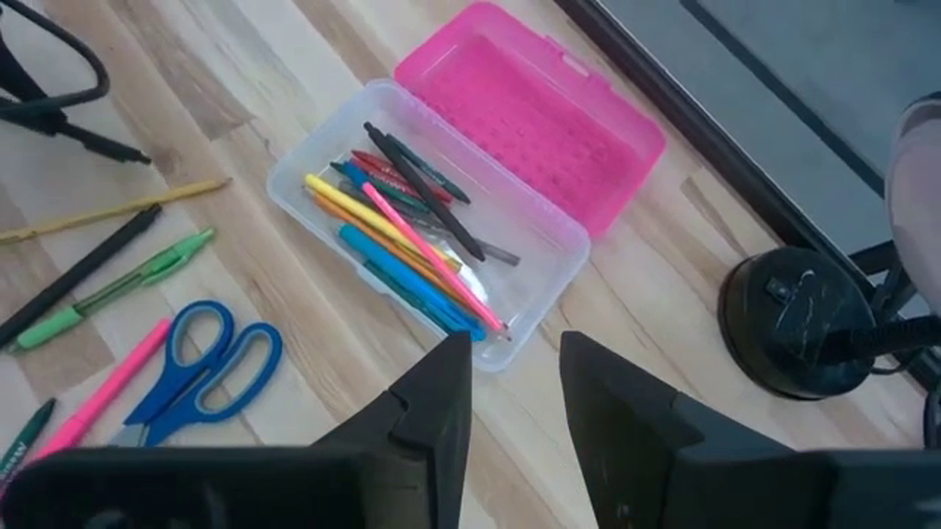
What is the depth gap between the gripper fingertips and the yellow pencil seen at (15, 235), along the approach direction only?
8.5 inches or so.
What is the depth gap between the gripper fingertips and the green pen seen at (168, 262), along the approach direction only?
8.5 inches or so.
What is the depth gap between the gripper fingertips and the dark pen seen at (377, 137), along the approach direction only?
11.4 inches or so.
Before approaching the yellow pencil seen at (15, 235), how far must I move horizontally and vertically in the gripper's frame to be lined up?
Shift 12.8 inches to the left and 1.5 inches down.
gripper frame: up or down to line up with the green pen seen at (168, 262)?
To aim directly at the green pen seen at (168, 262), the end effector must shift, in its own frame, down.
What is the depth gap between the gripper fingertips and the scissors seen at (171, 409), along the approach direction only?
6.1 inches or so.
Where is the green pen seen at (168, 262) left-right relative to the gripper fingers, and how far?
Roughly 8.8 inches to the left.
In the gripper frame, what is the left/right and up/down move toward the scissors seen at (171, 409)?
The in-plane displacement from the gripper axis to the scissors seen at (171, 409) amounts to 8.0 inches to the left and 5.4 inches down.
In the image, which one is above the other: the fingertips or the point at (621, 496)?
The fingertips appear above the point at (621, 496) in the image.
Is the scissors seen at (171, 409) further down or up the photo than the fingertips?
In the photo, the scissors seen at (171, 409) appears further down.
